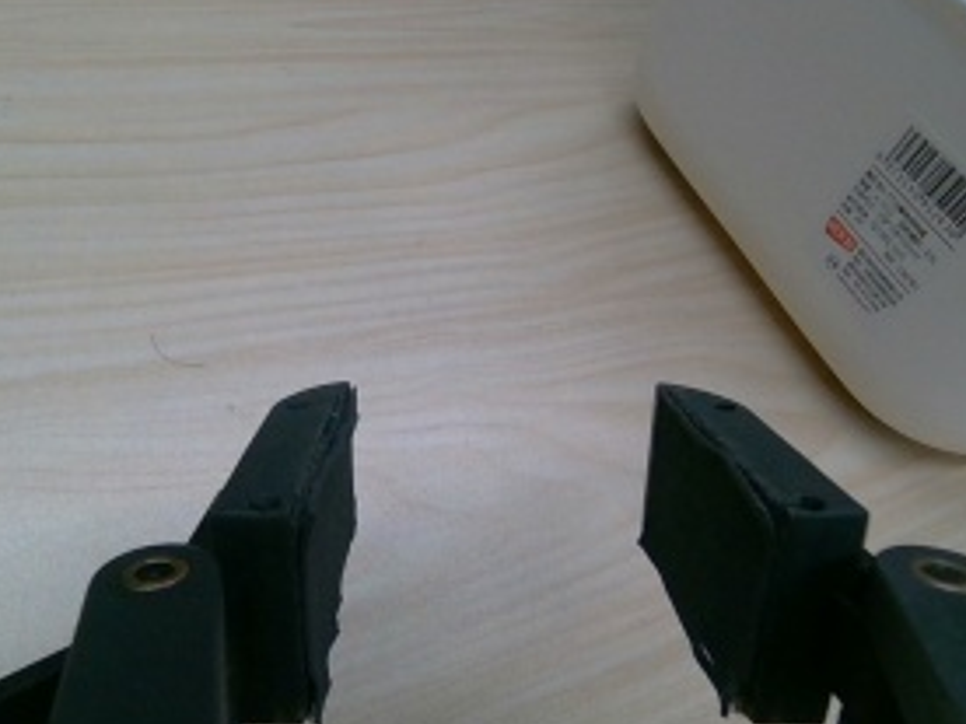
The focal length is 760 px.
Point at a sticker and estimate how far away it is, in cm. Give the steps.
Position in the image: (911, 208)
Endpoints: (840, 279), (954, 165)
Span in pixels = √((954 − 840)² + (279 − 165)²) = 161 px
Actual span ≈ 3.3 cm
Depth = focal length × actual span / span in pixels = 760 × 3.3 / 161 = 15.6 cm
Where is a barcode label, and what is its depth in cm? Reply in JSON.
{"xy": [918, 159], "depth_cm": 15.3}
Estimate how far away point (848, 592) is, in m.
0.074
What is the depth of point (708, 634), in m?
0.088
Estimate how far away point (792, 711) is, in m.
0.080
